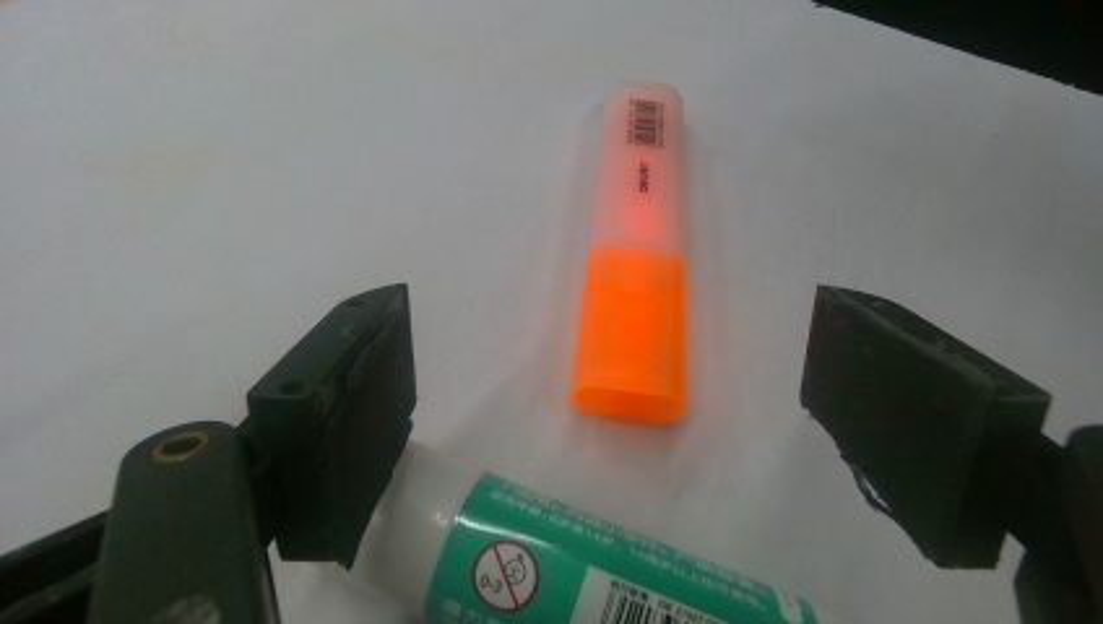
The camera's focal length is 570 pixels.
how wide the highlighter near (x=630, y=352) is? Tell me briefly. Approximately 0.023 m.
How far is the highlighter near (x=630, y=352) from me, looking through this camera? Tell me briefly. Around 0.120 m.
